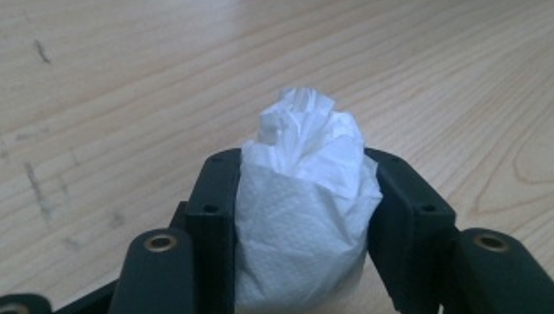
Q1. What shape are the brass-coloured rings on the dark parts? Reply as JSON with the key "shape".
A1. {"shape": "round"}

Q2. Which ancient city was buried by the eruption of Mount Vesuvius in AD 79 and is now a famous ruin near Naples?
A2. The city was Pompeii.

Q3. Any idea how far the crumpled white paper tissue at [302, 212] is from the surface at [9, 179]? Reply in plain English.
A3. They're about 0.128 metres apart.

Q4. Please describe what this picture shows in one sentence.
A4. A black gripper is holding a crumpled white tissue above a light wood-grain surface.

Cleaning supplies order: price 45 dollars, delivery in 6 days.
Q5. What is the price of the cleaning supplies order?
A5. The price of the order is 45 dollars.

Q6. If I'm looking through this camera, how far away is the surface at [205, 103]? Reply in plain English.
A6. It's 0.177 metres away.

